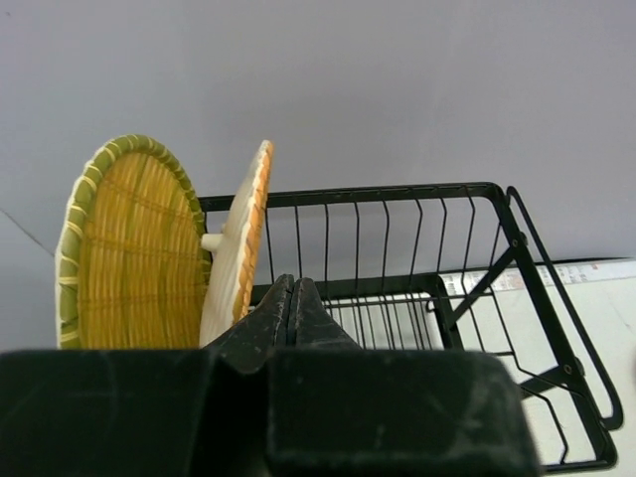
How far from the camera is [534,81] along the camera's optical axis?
298mm

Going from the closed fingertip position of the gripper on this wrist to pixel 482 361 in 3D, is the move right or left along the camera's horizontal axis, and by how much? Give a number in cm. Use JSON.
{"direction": "right", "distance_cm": 2.0}

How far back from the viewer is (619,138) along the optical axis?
359mm

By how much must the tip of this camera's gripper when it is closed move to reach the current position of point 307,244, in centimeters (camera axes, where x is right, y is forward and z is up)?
(0.2, 31.1, 1.4)

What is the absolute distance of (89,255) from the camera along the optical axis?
0.528 ft

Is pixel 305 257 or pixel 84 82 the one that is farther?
pixel 305 257

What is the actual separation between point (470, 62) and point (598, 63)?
10.0 cm

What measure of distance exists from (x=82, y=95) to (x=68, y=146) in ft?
0.173

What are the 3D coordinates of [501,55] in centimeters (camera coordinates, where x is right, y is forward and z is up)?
(13.7, 27.7, 13.4)

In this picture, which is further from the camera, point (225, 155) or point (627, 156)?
point (627, 156)

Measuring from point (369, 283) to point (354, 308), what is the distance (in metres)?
0.057

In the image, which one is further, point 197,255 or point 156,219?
point 197,255

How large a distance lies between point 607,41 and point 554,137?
9.1cm

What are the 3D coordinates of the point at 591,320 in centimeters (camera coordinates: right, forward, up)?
(37.2, 51.0, -10.3)

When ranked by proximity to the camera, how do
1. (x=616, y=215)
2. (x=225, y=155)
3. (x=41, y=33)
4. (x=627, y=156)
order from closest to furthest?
1. (x=41, y=33)
2. (x=225, y=155)
3. (x=627, y=156)
4. (x=616, y=215)

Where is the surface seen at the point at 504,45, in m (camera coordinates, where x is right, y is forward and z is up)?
(0.136, 0.271, 0.138)

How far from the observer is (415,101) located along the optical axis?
30.5 cm

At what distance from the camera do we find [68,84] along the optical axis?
0.842 ft

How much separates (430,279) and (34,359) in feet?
1.540

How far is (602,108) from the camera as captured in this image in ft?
1.071

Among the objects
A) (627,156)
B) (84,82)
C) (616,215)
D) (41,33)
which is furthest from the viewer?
(616,215)

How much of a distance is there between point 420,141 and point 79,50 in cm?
26.4

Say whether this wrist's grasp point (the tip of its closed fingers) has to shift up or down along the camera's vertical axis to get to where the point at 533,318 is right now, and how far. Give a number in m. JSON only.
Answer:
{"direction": "down", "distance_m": 0.084}

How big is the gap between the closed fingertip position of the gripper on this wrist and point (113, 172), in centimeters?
10.3

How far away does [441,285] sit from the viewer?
46.6 cm

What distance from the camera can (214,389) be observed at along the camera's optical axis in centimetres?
4.2

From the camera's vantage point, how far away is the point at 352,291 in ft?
1.549
